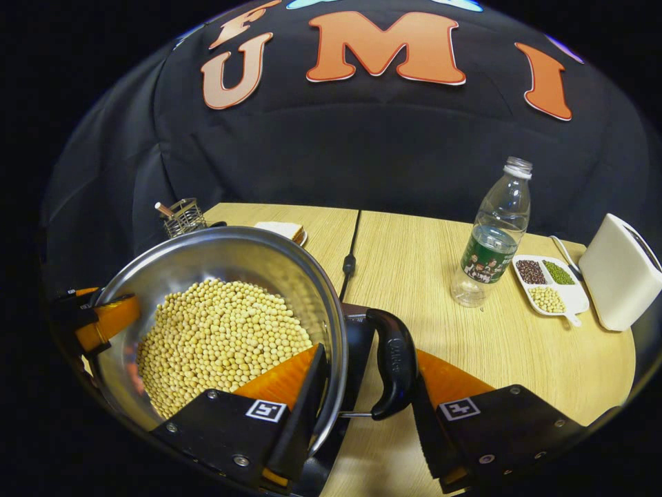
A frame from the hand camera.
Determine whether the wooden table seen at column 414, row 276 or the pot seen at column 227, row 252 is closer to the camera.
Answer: pot
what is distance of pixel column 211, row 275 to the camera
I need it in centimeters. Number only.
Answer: 23.8
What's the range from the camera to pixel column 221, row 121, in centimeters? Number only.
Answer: 46.3
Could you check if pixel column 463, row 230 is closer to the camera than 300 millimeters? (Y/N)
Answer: N
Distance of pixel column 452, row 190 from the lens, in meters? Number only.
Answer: 0.482
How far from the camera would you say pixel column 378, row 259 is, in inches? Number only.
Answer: 14.6
